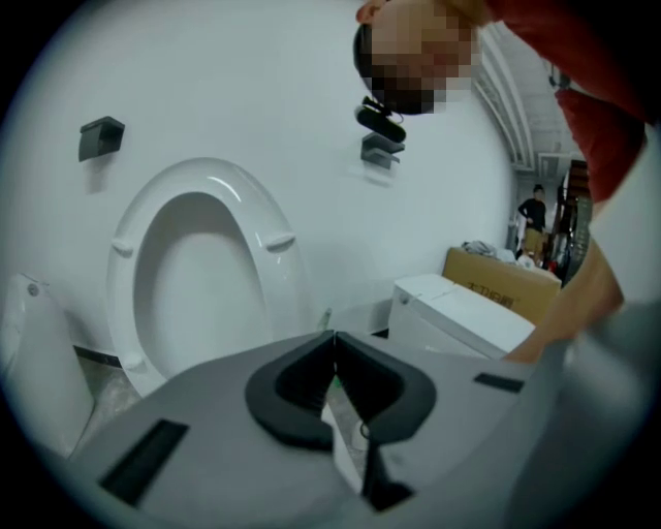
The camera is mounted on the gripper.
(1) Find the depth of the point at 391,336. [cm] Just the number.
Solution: 68.2
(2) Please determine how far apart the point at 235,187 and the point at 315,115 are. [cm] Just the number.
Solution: 50.5
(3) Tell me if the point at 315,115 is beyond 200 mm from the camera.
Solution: yes
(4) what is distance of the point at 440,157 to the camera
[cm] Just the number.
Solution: 75.6
